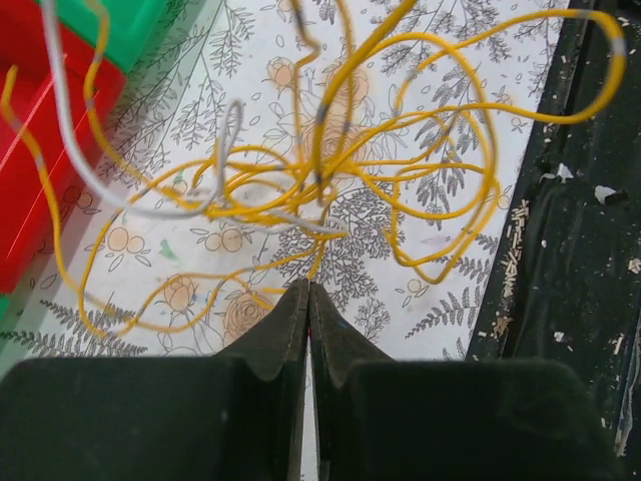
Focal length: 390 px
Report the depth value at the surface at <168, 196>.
21.6 cm.
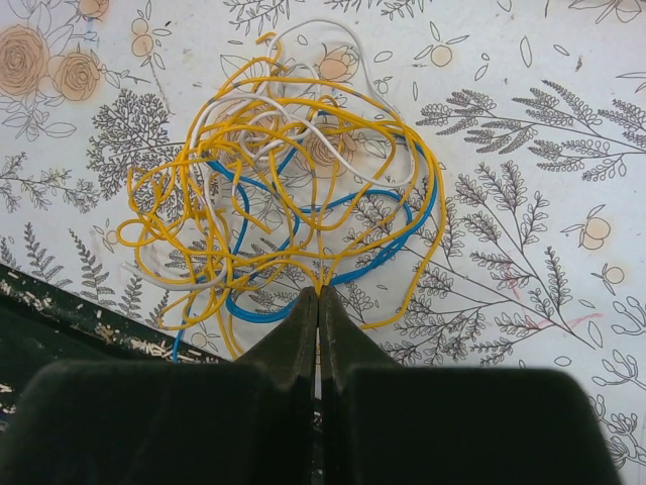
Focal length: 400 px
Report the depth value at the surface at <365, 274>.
18.4 cm.
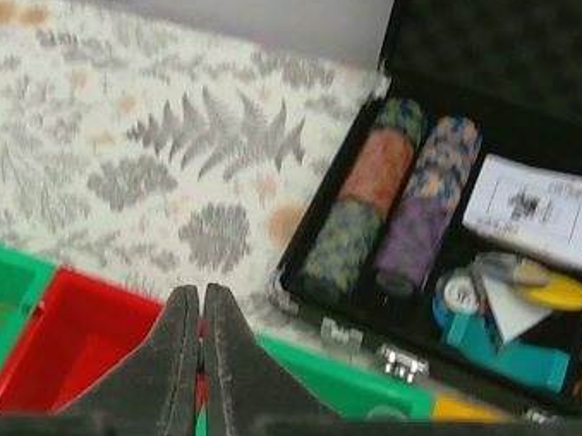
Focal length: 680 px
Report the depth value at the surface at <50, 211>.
53.4 cm.
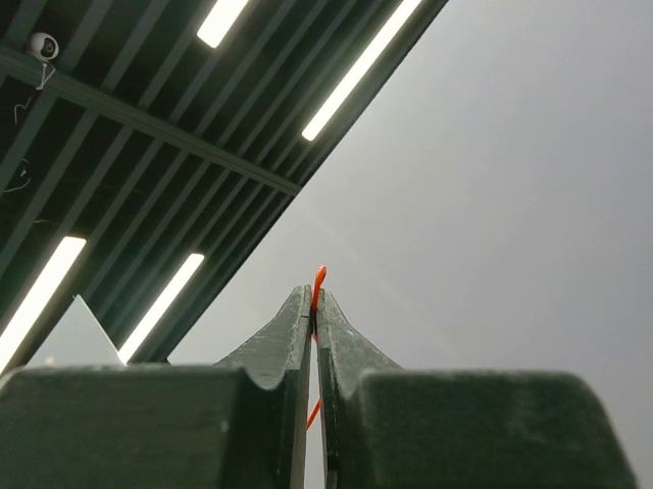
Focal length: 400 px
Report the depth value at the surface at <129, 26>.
137.8 cm.
